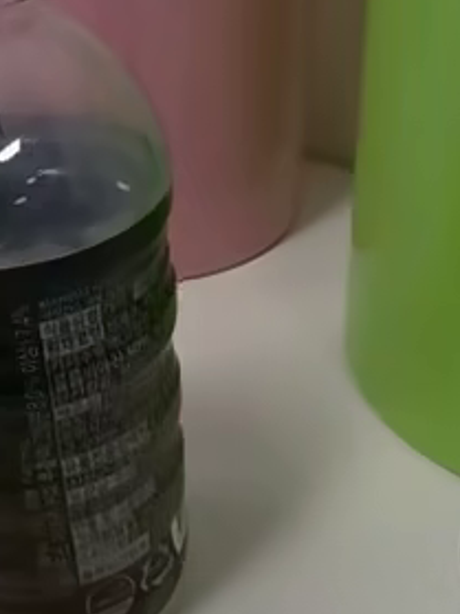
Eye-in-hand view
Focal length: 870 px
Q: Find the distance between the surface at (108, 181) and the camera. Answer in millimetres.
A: 151 mm from the camera.
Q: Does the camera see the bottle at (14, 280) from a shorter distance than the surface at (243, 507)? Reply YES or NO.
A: YES
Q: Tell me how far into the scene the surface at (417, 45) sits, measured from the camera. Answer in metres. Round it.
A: Depth: 0.22 m.
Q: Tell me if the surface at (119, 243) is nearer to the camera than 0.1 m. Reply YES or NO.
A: NO
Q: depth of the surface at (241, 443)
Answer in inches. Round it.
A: Its depth is about 11 in.
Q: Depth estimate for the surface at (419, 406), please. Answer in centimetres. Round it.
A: 27 cm or so.
